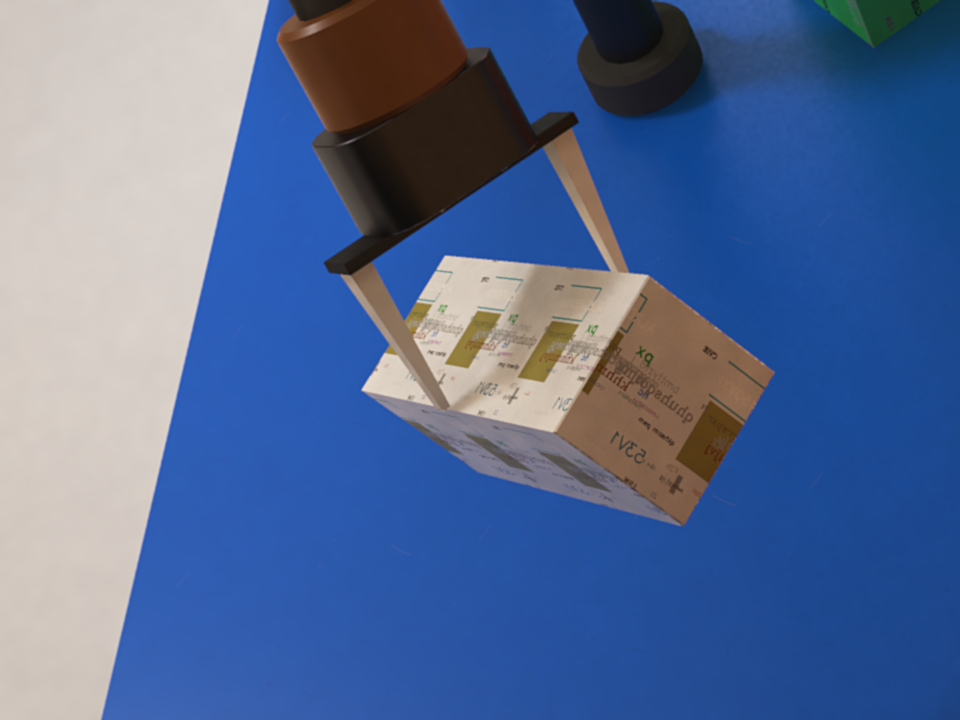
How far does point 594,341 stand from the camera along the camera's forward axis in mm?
1116

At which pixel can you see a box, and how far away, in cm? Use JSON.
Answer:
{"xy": [575, 383], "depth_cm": 110.7}

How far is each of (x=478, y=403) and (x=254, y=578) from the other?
45.6cm

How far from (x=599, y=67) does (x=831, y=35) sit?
0.148 meters

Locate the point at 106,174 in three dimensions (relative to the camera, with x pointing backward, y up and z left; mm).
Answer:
(-3266, 226, 454)

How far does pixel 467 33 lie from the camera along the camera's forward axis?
6.061 feet

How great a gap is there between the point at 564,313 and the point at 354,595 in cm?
44.2

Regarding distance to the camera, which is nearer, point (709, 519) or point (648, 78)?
point (709, 519)

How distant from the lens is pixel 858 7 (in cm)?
165.6

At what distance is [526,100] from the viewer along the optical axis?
1777 mm

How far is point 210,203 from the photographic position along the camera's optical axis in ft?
10.341

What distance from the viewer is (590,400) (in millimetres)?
1104

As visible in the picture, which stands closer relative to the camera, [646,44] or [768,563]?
[768,563]

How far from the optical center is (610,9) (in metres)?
1.674

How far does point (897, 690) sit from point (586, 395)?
13.75 inches

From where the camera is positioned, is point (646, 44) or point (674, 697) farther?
point (646, 44)

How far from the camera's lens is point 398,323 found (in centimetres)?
117.1

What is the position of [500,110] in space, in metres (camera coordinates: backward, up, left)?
(-1.158, 0.108, -0.009)
